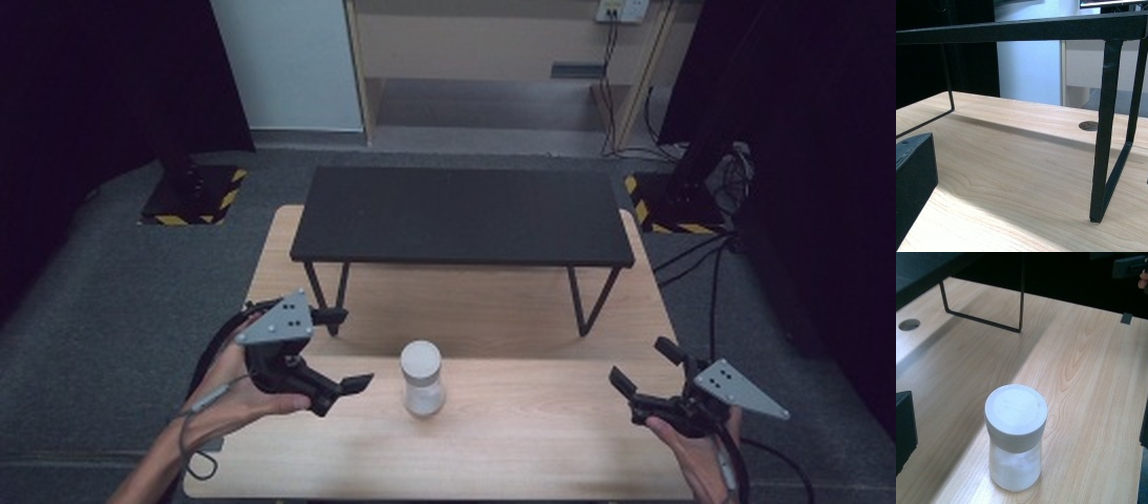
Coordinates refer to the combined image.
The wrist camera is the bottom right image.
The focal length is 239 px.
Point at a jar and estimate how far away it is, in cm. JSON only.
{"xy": [1015, 435], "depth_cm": 21.1}
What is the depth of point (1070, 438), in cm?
33.1
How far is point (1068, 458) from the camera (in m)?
0.31
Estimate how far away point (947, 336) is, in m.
0.51
